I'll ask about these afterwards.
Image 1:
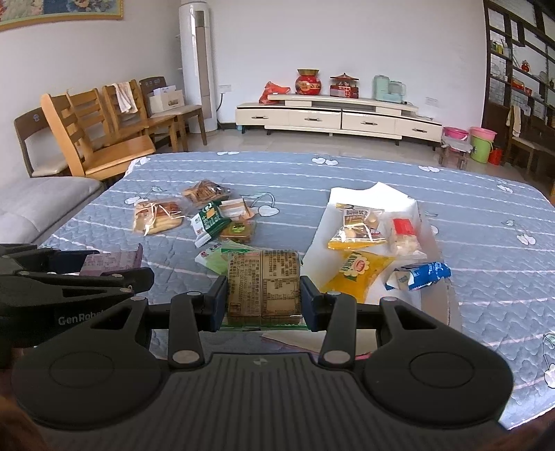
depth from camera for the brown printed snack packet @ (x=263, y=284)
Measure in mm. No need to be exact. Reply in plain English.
The range from the camera to the brown printed snack packet @ (x=263, y=284) is 129 mm.
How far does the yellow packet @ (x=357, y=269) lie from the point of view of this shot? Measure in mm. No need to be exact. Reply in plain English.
From where the picture was taken, the yellow packet @ (x=357, y=269) is about 257 mm away.
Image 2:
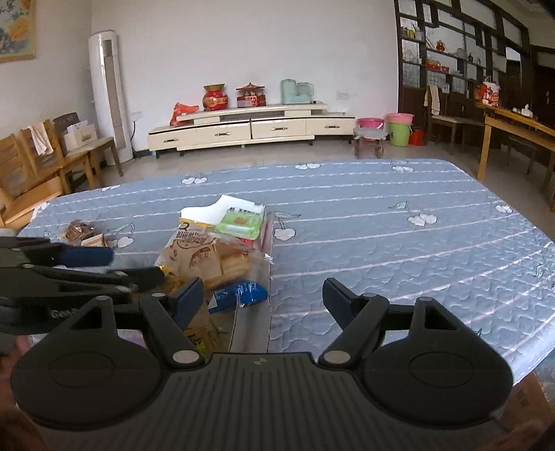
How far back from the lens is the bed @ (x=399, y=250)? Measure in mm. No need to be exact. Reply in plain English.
From the viewpoint of this photo, the bed @ (x=399, y=250) is 358 mm away.
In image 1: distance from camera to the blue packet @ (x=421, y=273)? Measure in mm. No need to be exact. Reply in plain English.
The distance from the camera to the blue packet @ (x=421, y=273) is 237 mm.
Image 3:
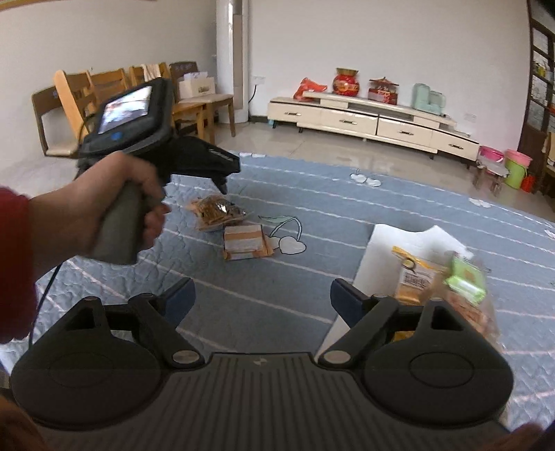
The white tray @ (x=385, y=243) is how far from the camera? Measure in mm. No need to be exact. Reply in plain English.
The depth at the white tray @ (x=385, y=243) is 340 mm.
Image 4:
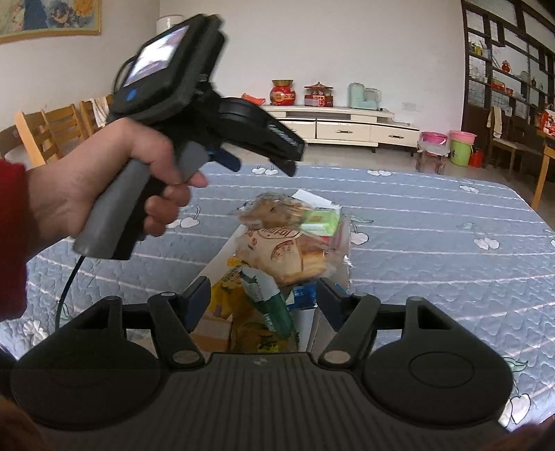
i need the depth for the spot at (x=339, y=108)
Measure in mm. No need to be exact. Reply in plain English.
The camera is separated from the spot at (x=339, y=108) by 2401 mm.
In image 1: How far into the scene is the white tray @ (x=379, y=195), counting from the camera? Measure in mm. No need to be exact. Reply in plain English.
The z-distance from the camera to the white tray @ (x=379, y=195) is 420 mm.
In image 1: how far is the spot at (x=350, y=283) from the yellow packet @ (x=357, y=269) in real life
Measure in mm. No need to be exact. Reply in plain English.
The direct distance between the yellow packet @ (x=357, y=269) and the spot at (x=350, y=283) works out to 20 mm.
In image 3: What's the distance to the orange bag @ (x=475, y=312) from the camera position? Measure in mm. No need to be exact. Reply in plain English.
Along the camera's viewing axis, the orange bag @ (x=475, y=312) is 186 mm out.
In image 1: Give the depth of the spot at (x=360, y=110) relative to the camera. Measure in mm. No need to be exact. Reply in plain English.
The spot at (x=360, y=110) is at a depth of 2352 mm.
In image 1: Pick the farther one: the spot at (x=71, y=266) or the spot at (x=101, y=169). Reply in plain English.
Out of the spot at (x=71, y=266) and the spot at (x=101, y=169), the one further from the camera is the spot at (x=101, y=169).
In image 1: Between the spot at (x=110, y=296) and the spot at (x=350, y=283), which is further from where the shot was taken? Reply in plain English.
Between the spot at (x=350, y=283) and the spot at (x=110, y=296), the more distant from the lens is the spot at (x=350, y=283).
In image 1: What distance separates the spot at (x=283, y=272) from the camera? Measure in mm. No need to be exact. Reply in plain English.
The range from the camera to the spot at (x=283, y=272) is 132 mm.
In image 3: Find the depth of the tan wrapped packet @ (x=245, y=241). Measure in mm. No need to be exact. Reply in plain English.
As far as I can tell, the tan wrapped packet @ (x=245, y=241) is 334 mm from the camera.
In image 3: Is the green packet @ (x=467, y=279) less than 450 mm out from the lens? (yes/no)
yes
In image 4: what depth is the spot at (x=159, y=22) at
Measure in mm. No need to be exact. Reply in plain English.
The picture puts the spot at (x=159, y=22) at a depth of 2095 mm.
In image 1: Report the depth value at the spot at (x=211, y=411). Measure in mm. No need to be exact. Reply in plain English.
As far as I can tell, the spot at (x=211, y=411) is 40 mm from the camera.
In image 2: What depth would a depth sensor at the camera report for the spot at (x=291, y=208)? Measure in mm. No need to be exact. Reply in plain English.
The camera sees the spot at (x=291, y=208) at a depth of 490 mm.
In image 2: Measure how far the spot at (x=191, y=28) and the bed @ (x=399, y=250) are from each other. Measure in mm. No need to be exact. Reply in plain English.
The spot at (x=191, y=28) and the bed @ (x=399, y=250) are 2977 mm apart.
